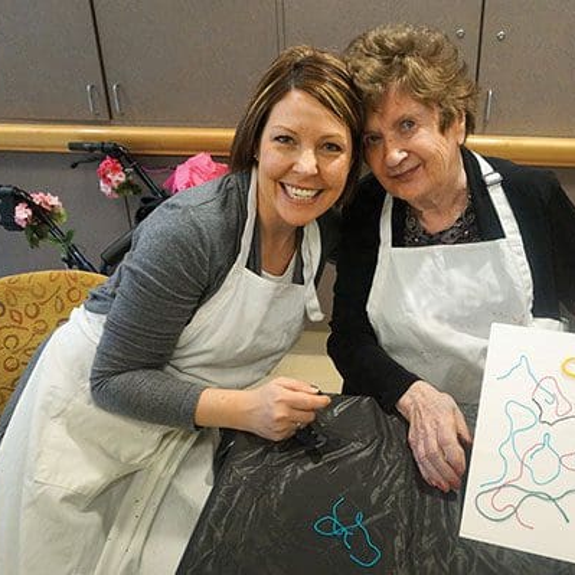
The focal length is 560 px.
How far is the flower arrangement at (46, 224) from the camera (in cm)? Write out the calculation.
Opposite edges: (13, 218), (67, 218)
Physical size ~ 16.2 cm
Size in the image = 67 - 13 = 54 px
Depth = focal length * physical size / size in the image = 560 * 16.2 / 54 = 168.0 cm
